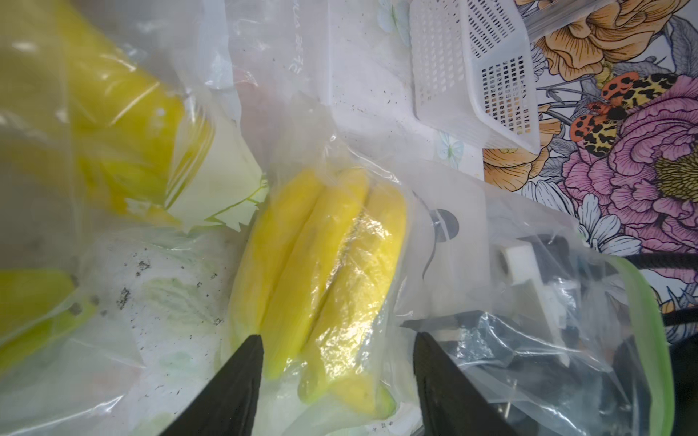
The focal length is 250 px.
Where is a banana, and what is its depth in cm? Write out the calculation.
Position in the image: (316, 255)
Edge pixels: (287, 261), (330, 280)
Size in pixels = √((330 − 287)² + (280 − 261)²) = 47 px
True size ≈ 3.0 cm
Distance = focal length × true size / size in pixels = 250 × 3.0 / 47 = 16.0 cm
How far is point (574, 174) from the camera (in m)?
0.53
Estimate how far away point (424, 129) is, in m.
0.42
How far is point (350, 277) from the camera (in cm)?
16.1
